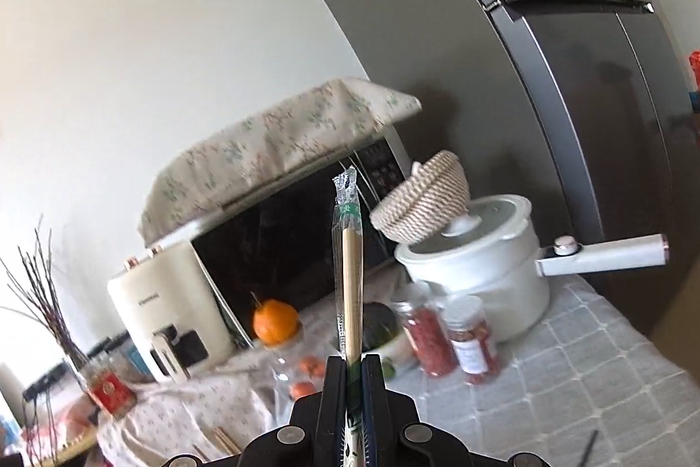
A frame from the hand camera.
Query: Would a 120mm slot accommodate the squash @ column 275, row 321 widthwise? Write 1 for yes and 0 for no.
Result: 1
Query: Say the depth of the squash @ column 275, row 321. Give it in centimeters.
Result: around 57.7cm
